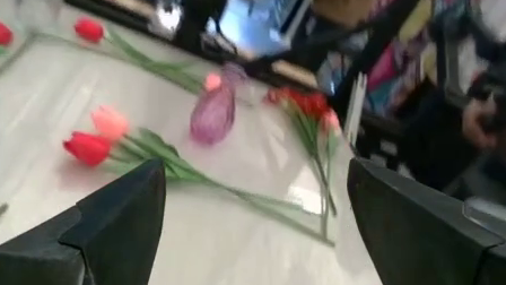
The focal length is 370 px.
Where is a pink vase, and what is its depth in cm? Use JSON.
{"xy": [214, 111], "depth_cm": 49.4}
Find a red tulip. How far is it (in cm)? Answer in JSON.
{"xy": [88, 147], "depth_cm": 37.0}
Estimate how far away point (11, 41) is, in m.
0.506
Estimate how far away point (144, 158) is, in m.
0.422
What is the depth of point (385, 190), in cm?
8.5
